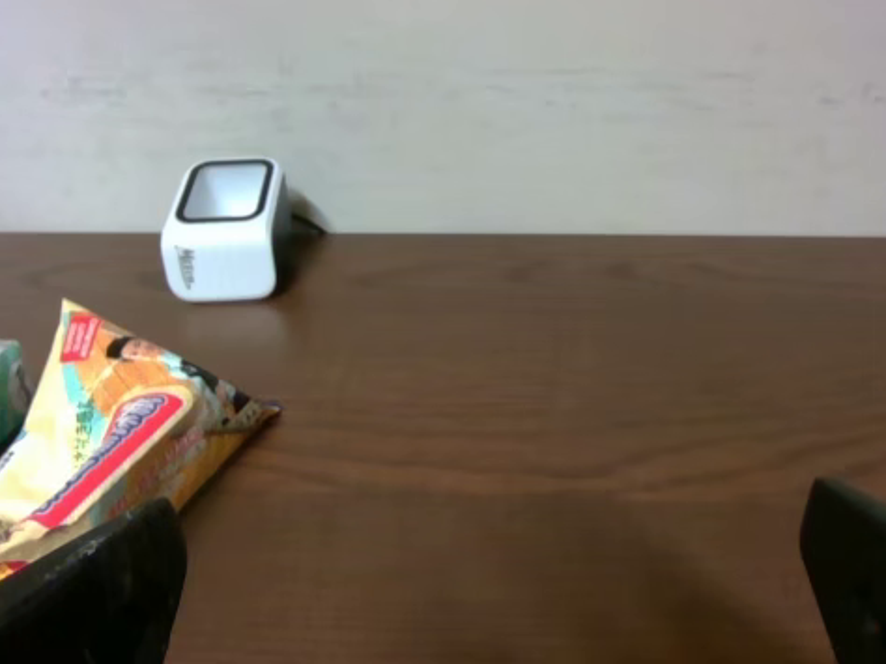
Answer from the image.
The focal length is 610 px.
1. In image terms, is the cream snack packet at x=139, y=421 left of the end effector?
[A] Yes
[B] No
A
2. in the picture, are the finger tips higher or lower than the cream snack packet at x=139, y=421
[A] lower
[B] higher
A
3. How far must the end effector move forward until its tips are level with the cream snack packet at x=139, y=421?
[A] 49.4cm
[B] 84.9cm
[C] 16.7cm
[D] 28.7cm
C
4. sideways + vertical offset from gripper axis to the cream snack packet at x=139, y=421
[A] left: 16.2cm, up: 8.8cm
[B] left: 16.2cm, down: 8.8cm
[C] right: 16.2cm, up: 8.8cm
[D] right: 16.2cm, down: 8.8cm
B
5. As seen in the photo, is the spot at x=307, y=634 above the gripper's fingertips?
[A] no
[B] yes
A
